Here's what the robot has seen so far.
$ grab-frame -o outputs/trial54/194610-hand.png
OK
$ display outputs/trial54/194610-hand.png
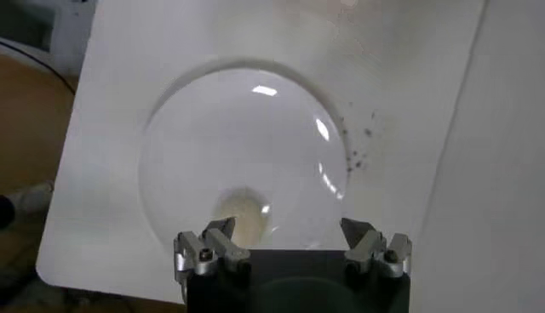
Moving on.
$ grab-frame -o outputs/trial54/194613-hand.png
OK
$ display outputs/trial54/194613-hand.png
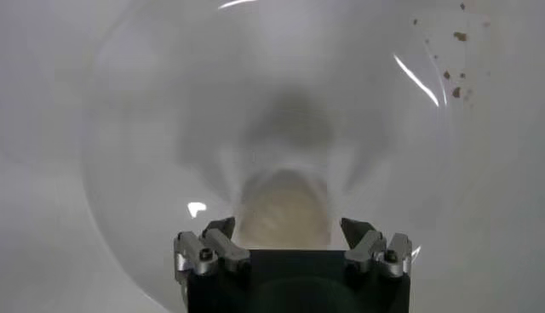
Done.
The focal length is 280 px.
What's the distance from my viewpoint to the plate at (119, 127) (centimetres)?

Approximately 22.3 cm

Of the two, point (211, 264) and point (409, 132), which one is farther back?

Point (409, 132)

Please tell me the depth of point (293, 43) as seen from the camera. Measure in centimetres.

Approximately 24.8 cm

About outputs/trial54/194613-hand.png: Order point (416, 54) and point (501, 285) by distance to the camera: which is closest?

Point (416, 54)

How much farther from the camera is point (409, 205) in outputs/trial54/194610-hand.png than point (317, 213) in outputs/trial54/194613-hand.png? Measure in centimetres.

23.8 cm

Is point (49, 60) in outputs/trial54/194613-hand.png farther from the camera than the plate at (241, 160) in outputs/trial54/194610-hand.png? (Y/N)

N

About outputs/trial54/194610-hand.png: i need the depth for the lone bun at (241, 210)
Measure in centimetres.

Approximately 44.1 cm

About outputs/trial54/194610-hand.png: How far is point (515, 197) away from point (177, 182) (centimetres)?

Approximately 61.8 cm

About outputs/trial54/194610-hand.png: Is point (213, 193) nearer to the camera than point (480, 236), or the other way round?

Point (213, 193)

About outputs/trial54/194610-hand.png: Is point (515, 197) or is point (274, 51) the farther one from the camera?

Point (515, 197)

